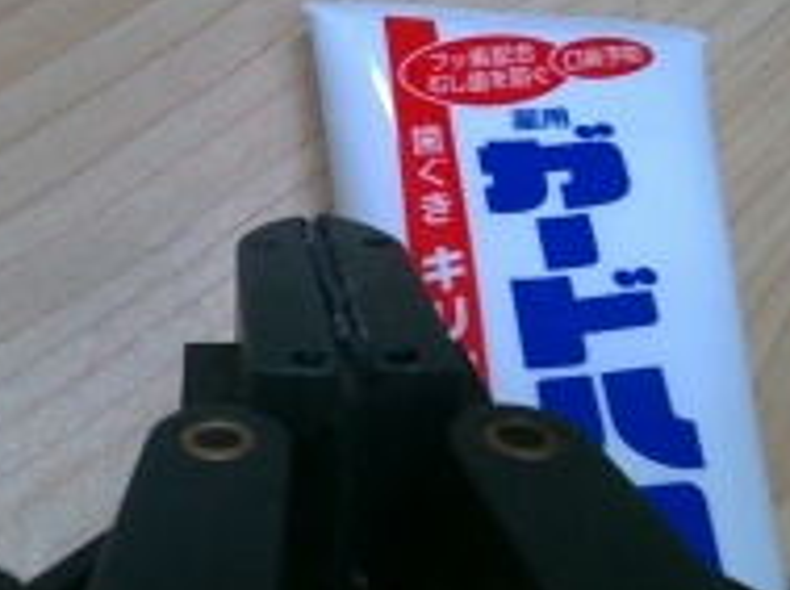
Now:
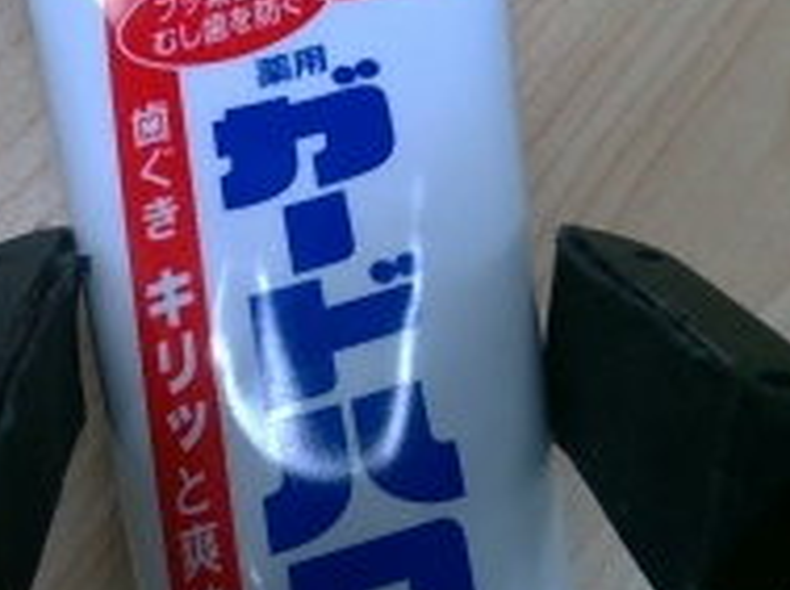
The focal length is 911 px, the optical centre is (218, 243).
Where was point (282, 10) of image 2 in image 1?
[532, 78]
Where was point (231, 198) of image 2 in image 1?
[494, 205]
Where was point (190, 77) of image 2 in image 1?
[458, 112]
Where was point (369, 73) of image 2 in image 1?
[606, 133]
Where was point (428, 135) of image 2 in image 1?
[657, 185]
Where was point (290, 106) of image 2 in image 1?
[540, 147]
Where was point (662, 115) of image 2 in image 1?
out of view
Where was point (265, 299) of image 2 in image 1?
[523, 284]
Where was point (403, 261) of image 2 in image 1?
[642, 273]
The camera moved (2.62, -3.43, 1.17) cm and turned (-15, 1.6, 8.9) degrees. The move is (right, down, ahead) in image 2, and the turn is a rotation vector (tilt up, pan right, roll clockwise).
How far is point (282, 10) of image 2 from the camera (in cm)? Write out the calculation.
Match in image 1: (532, 78)
Lens distortion: small
With the camera's turn undone = (532, 78) rotated by (15, -1.6, -8.9) degrees = (481, -234)
Parallax in y = -234 - 10 = -244 px
Pixels from centre = -234 - 243 = -477 px
Depth = (focal length * move down - pixels from centre * move ahead) / parallax = (911 * (-3.43) - (-477) * 1.17) / (-244) = (-3124.73 - (-558.09)) / (-244) = -2566.64 / (-244) = 10.5 cm
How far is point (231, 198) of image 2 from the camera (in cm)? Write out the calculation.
Match in image 1: (494, 205)
Lens distortion: small
With the camera's turn undone = (494, 205) rotated by (15, -1.6, -8.9) degrees = (452, -83)
Parallax in y = -83 - 198 = -281 px
Pixels from centre = -83 - 243 = -326 px
Depth = (focal length * move down - pixels from centre * move ahead) / parallax = (911 * (-3.43) - (-326) * 1.17) / (-281) = (-3124.73 - (-381.42)) / (-281) = -2743.31 / (-281) = 9.8 cm
